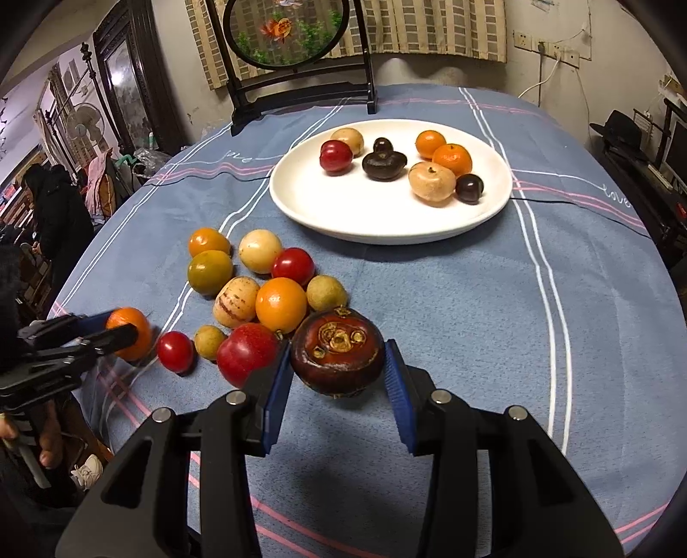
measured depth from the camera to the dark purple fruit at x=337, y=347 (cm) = 10.7
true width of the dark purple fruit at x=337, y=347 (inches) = 1.5
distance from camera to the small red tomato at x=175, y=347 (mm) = 158
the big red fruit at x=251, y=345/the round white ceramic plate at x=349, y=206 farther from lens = round white ceramic plate
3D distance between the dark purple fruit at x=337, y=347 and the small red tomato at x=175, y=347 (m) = 0.129
